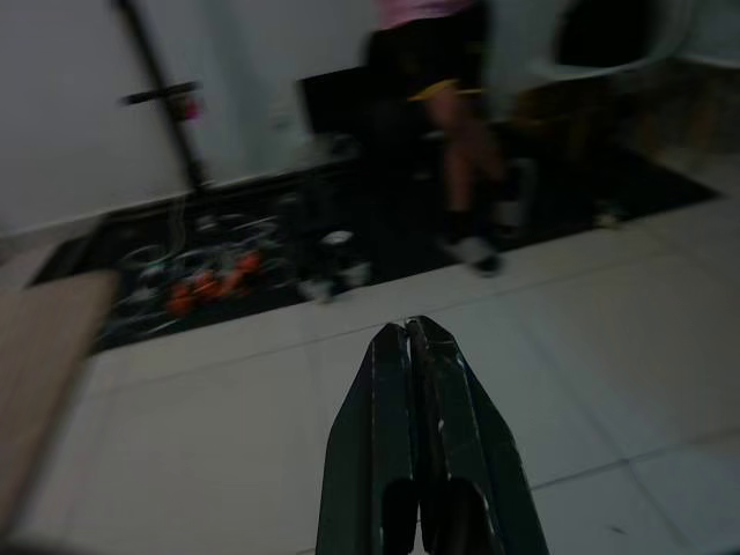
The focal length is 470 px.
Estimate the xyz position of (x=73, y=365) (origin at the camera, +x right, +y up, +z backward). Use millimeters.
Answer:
(-163, -48, -256)

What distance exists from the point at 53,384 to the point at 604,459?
0.930 m

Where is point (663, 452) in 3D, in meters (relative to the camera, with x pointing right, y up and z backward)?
(0.541, -0.330, -0.893)

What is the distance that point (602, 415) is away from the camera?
96.4 cm

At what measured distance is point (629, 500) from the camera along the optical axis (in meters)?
0.842

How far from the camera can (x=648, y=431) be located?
926 millimetres

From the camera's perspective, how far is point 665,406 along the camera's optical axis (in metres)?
0.961

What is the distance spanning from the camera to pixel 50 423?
9.06 inches

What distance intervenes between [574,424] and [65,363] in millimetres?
935

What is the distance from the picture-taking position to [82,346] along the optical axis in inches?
10.51

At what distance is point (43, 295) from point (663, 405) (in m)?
1.063

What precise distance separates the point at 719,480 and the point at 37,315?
3.432 ft

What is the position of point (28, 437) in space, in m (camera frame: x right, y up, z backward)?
(-0.163, -0.076, -0.223)

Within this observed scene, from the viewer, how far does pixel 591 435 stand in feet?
3.066

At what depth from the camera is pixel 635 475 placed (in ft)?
2.848

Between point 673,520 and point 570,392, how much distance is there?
0.280m

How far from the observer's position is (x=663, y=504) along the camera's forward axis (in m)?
0.831
